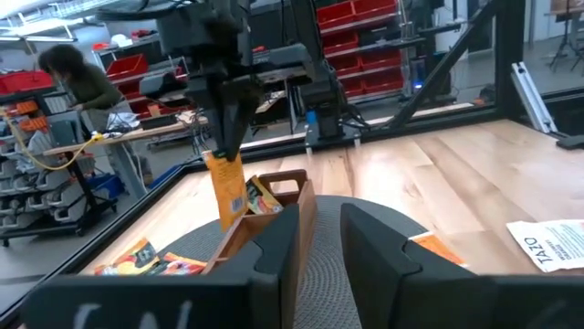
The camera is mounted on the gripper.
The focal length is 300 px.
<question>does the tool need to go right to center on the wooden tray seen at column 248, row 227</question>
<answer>no</answer>
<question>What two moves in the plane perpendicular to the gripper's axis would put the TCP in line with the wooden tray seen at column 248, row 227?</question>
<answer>64mm to the left, 128mm down</answer>
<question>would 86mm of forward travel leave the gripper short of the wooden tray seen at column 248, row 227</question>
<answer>yes</answer>
